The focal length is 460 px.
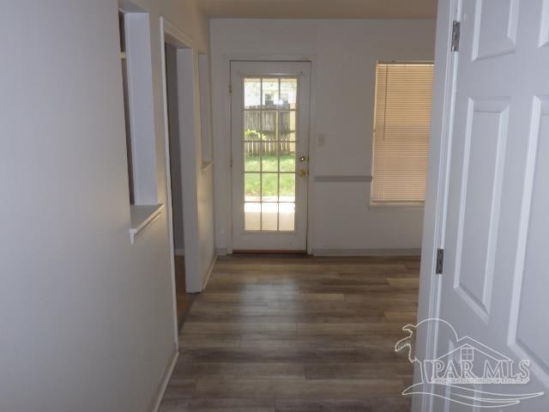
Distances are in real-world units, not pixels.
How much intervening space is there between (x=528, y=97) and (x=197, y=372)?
2412 mm

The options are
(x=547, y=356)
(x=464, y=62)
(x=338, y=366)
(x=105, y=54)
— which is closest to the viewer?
(x=547, y=356)

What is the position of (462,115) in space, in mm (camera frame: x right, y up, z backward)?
(579, 278, -1411)

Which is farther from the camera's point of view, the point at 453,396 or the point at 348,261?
the point at 348,261

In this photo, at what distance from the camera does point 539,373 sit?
1033mm

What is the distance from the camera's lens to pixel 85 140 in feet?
5.05

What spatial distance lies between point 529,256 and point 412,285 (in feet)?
10.8

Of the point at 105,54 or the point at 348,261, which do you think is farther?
the point at 348,261

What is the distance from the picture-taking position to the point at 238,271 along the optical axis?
4.55m

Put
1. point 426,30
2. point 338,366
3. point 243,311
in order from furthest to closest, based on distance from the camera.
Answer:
point 426,30 → point 243,311 → point 338,366

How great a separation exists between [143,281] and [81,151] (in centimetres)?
98

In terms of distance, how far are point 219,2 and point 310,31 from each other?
118 cm

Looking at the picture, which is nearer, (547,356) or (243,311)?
(547,356)

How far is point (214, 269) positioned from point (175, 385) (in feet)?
6.39

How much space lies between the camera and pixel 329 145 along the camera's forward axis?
4840mm

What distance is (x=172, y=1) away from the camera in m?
2.93

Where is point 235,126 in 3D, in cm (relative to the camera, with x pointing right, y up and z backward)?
(-41, 83, -481)

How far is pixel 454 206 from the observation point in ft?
4.86

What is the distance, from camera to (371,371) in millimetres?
2828

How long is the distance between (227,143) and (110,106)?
3034 mm

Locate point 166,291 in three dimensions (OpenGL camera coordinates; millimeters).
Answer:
(-659, -523, -2809)

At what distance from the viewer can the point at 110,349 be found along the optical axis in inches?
70.7

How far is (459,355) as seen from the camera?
145 cm
